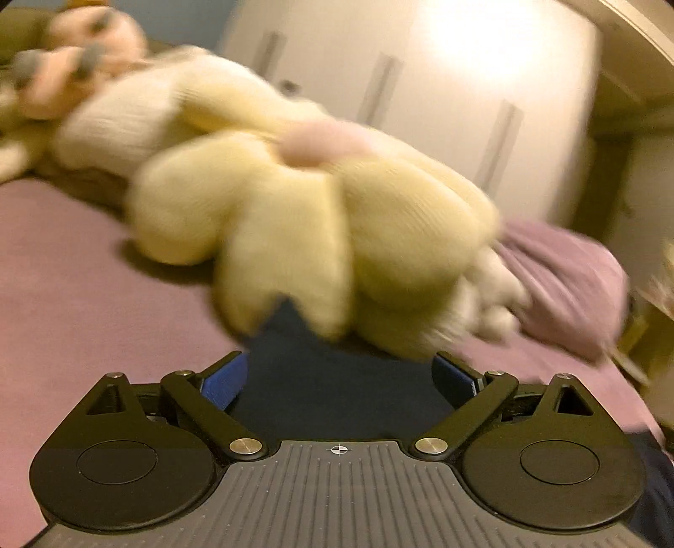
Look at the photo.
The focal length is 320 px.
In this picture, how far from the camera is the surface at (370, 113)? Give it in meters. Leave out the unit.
1.700
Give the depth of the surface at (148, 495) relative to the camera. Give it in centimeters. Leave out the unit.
4.1
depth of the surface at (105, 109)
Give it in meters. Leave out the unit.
0.419
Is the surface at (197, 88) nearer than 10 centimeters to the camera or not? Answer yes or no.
no
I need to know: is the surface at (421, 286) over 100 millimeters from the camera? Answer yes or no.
yes
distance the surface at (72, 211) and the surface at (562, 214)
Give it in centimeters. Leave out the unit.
394.5
